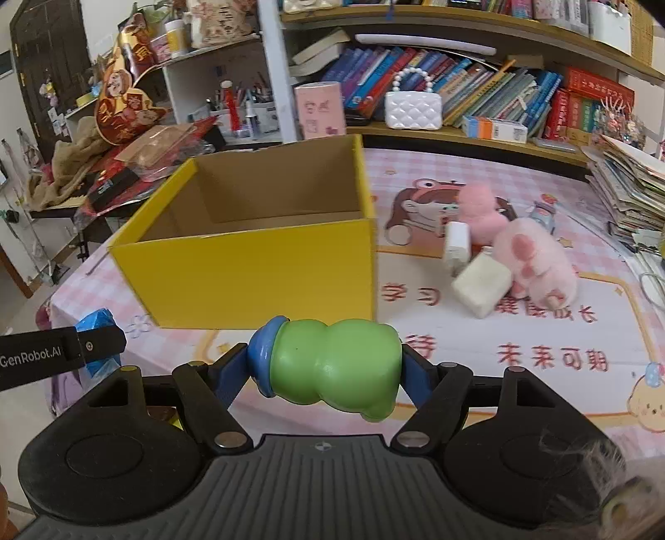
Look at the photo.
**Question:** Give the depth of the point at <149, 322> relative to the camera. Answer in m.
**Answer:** 0.329 m

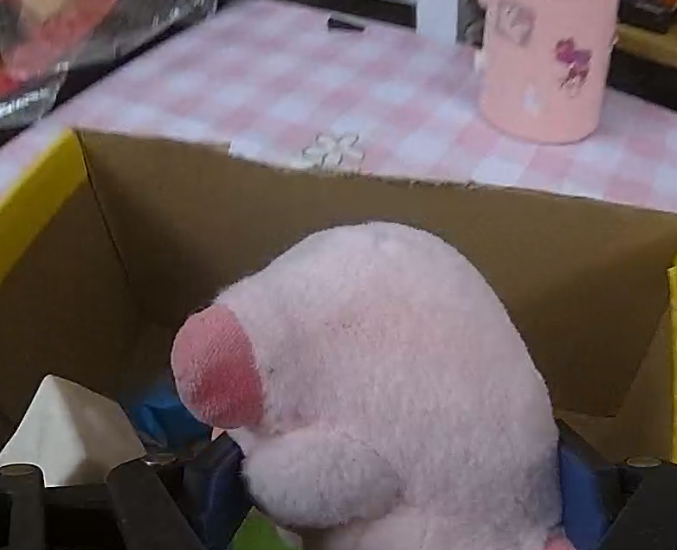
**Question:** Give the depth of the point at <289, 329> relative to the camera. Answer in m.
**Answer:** 0.106 m

